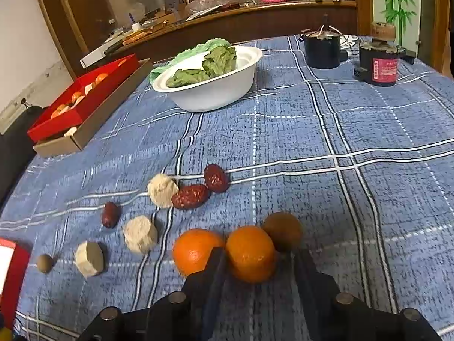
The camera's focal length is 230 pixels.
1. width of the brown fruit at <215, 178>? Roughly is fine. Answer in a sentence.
The estimated width of the brown fruit at <215, 178> is 19mm.
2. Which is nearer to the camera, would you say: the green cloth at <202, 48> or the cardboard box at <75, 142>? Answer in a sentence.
In the comparison between the green cloth at <202, 48> and the cardboard box at <75, 142>, the closer to the camera is the cardboard box.
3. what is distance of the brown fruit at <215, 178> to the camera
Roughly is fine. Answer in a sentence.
The brown fruit at <215, 178> is at a depth of 182mm.
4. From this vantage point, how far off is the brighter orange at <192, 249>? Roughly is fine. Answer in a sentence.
The camera is separated from the brighter orange at <192, 249> by 126mm.
